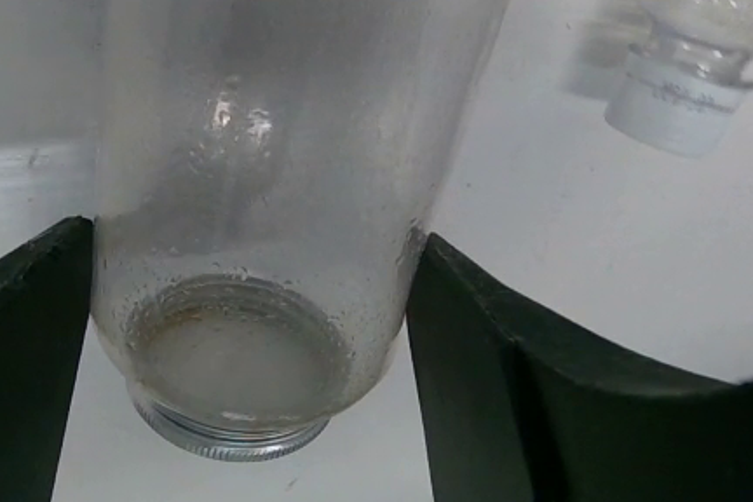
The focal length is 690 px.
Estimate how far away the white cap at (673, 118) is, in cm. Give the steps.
True size ≈ 2.1 cm
Endpoints: (664, 150), (687, 72)
Apparent size = √((687 - 664)² + (150 - 72)²) = 81 px
Distance from the camera = focal length × true size / apparent size = 690 × 2.1 / 81 = 17.9 cm
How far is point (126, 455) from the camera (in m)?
0.22
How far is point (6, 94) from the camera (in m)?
0.16
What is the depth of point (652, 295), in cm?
28.0
